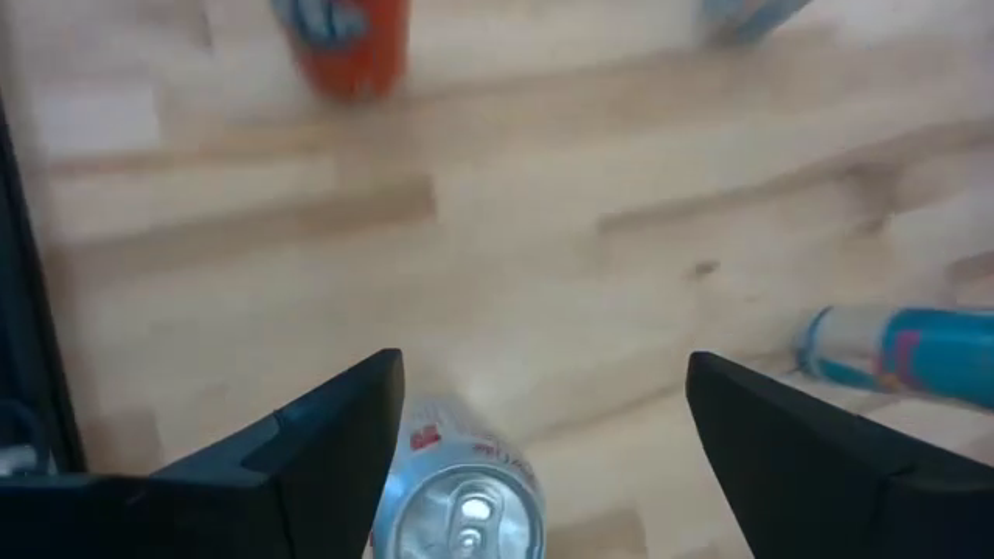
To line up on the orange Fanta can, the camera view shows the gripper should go up.
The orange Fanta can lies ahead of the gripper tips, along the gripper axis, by 14.6 centimetres.
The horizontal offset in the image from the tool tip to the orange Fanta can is 7.8 centimetres to the left.
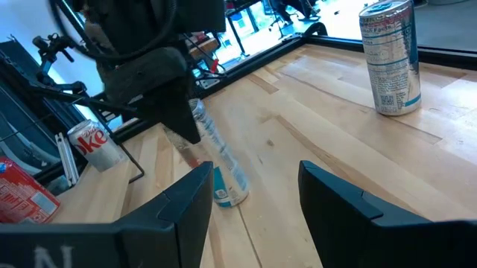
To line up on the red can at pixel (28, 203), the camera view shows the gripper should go down.
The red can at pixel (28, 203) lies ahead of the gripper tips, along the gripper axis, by 20.6 centimetres.
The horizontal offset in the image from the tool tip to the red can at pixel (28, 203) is 32.9 centimetres to the left.
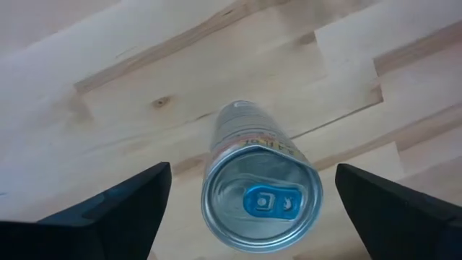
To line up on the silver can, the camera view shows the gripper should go down.
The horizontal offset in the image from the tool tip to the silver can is 0.4 centimetres to the right.
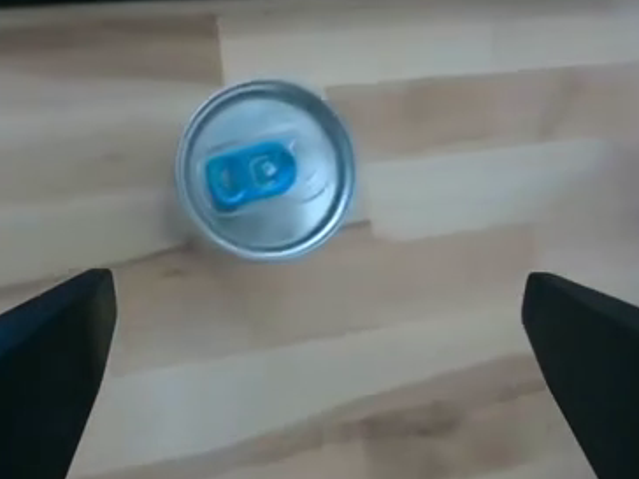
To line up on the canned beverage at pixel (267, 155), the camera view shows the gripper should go up.
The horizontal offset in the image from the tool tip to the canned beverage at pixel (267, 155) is 1.1 centimetres to the left.
